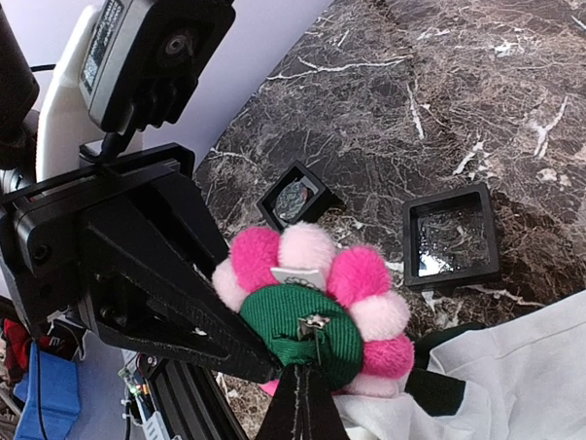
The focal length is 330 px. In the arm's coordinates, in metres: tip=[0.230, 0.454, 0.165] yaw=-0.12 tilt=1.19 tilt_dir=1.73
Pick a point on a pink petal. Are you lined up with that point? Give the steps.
Pink petal: at (360, 276)
Spot straight below the gripper: (430, 393)
Error right in the image ≈ 0.029 m (measured in the arm's xy plane; from this camera angle, the point appears left of the landing spot)
Error up in the image ≈ 0.021 m
Image right, in the arm's axes = (cos(yaw), sin(yaw)) = (cos(-0.12), sin(-0.12)) = (0.993, -0.120)
Image up, in the arm's axes = (-sin(yaw), cos(yaw)) = (0.120, 0.993)
Move = error right × image right + error up × image up = 0.029 × (0.993, -0.120) + 0.021 × (0.120, 0.993) = (0.031, 0.017) m
Target = tip + move = (0.230, 0.454) + (0.031, 0.017) = (0.261, 0.471) m
Length of the move = √(0.031² + 0.017²) = 0.035 m
Lined up (within 0.02 m)? 0.035 ≥ 0.02, so no
